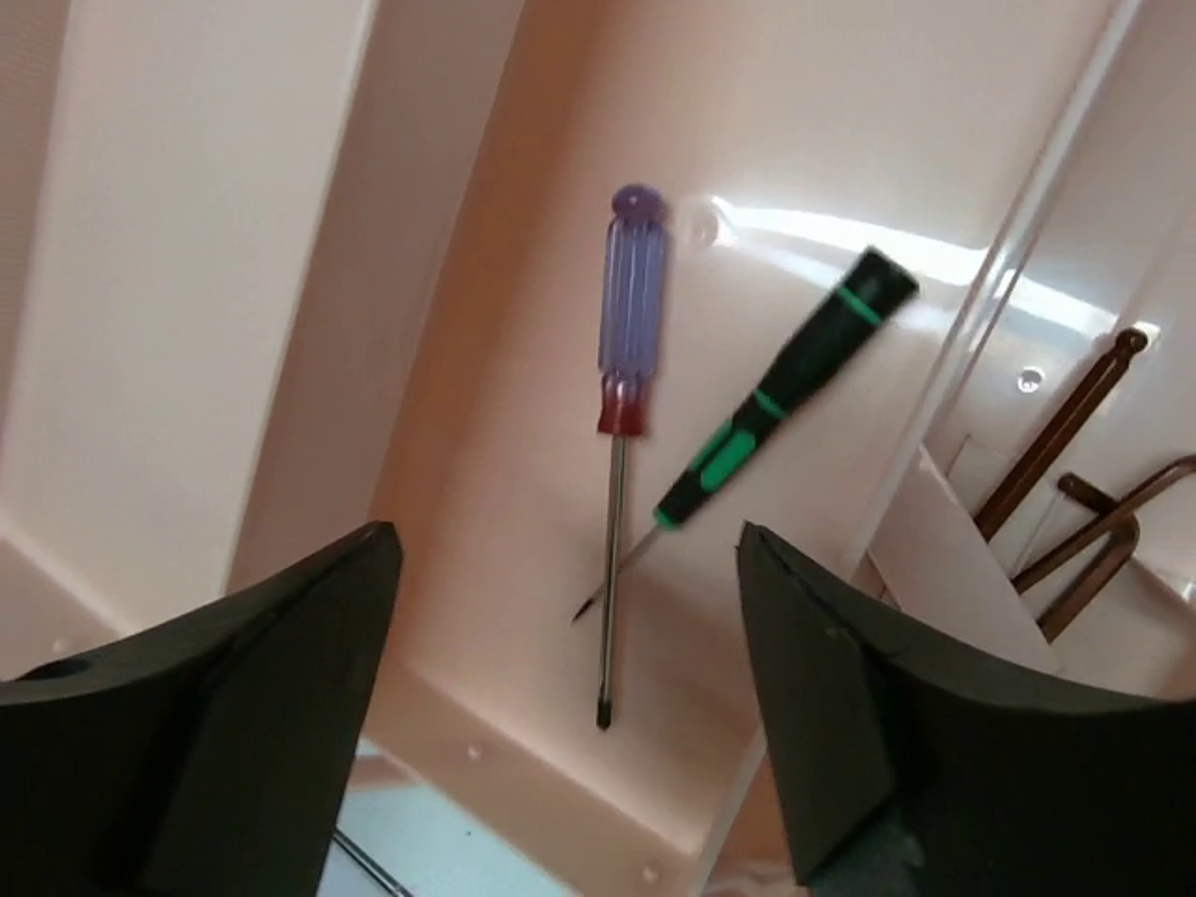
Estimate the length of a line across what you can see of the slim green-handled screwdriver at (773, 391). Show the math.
True size ~ 9.6 cm
Edges: (655, 514), (896, 266)
Size in the image = sqrt((896 - 655)**2 + (514 - 266)**2) = 346 px
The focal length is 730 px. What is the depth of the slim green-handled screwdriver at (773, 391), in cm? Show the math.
Depth = focal length * true size / size in the image = 730 * 9.6 / 346 = 20.3 cm
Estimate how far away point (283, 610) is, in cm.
9.7
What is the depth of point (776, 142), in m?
0.203
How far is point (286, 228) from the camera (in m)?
0.187
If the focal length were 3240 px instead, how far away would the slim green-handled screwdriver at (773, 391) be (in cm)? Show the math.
Depth = focal length * true size / size in the image = 3240 * 9.6 / 346 = 89.9 cm
